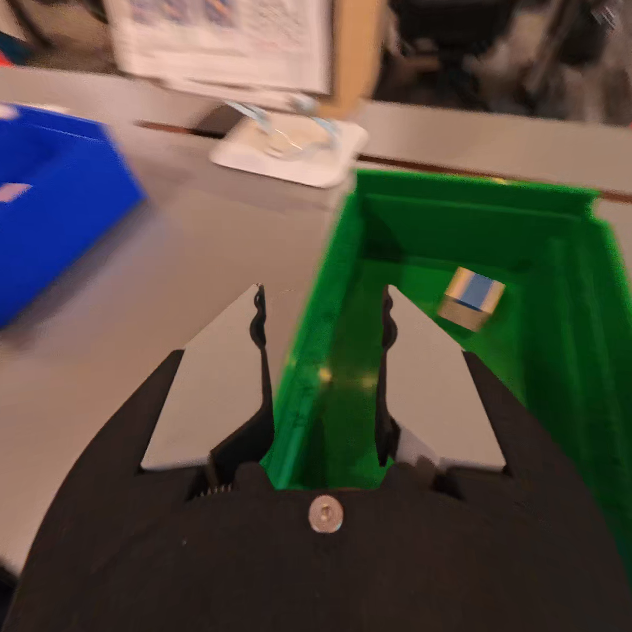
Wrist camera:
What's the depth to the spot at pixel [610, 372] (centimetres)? roughly 18.7 cm
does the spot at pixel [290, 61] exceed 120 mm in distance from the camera yes
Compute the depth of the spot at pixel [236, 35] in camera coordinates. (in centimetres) roughly 30.8 cm
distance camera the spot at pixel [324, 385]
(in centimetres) roughly 28.5 cm
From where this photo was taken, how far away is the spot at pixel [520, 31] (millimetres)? roughly 2289 mm
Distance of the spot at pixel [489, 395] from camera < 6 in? yes
